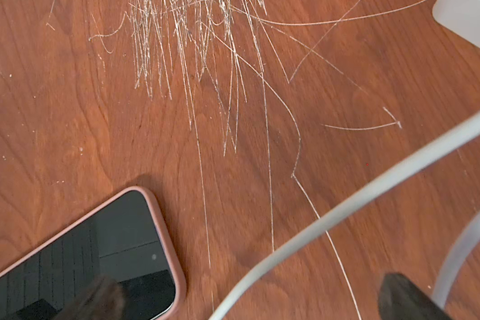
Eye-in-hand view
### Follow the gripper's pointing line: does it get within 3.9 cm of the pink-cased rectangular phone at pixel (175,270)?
no

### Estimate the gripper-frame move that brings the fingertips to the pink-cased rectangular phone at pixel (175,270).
left by 4.6 cm, then down by 6.5 cm, then forward by 5.9 cm

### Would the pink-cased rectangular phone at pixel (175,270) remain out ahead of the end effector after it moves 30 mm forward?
yes

